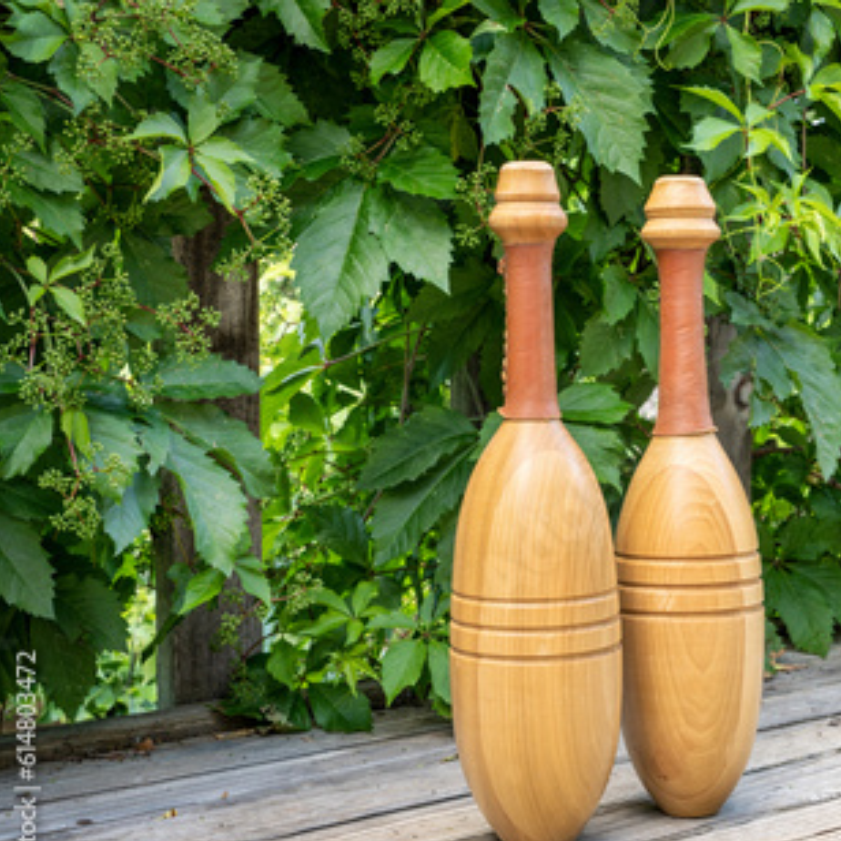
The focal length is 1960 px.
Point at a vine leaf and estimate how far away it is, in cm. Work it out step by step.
Position in the image: (339, 258)
Opposite edges: (326, 337), (353, 181)
Size in pixels = √((353 − 326)² + (337 − 181)²) = 158 px
Actual size ≈ 12.9 cm
Depth = focal length × actual size ÷ size in pixels = 1960 × 12.9 ÷ 158 = 160.0 cm
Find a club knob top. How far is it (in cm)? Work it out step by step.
Position in the image: (528, 206)
Opposite edges: (525, 244), (528, 162)
Size in pixels = √((528 − 525)² + (244 − 162)²) = 82 px
Actual size ≈ 5.9 cm
Depth = focal length × actual size ÷ size in pixels = 1960 × 5.9 ÷ 82 = 141.0 cm
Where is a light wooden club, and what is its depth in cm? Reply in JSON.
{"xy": [533, 572], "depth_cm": 138.3}
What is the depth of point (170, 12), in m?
1.489
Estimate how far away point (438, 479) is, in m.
1.789
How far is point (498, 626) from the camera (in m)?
1.384
